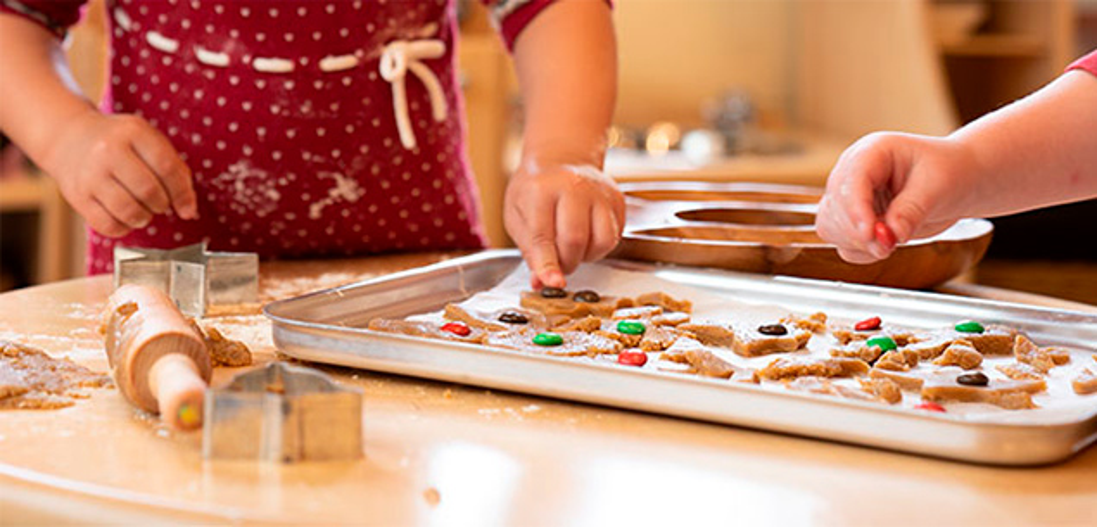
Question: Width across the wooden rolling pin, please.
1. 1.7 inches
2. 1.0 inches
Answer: 1

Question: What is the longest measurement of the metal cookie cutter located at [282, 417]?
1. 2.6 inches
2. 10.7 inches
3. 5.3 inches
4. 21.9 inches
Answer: 1

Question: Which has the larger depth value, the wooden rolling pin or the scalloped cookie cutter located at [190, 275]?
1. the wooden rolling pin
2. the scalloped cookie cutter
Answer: 2

